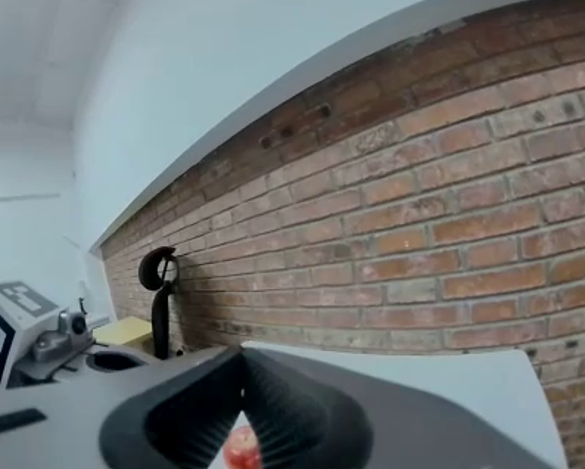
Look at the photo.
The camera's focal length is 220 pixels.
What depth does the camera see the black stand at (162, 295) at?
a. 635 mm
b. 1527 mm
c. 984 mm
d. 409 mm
a.

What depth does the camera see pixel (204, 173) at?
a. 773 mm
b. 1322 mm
a.

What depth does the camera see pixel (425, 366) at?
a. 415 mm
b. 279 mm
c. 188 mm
a.

